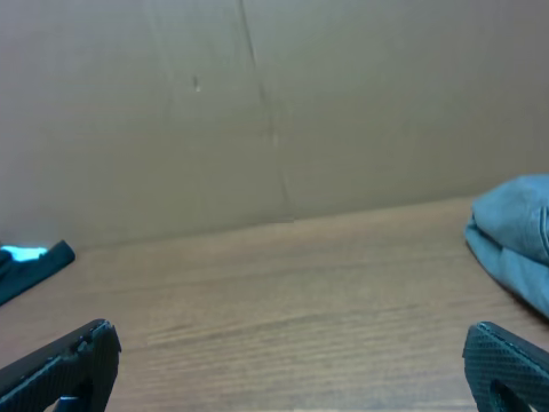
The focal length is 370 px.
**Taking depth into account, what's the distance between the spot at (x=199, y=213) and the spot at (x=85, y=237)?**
24.7 cm.

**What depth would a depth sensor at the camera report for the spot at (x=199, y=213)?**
69.2 cm.

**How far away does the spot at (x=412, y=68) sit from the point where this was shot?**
55.1 cm.

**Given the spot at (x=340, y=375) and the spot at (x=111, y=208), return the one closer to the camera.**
The spot at (x=340, y=375).

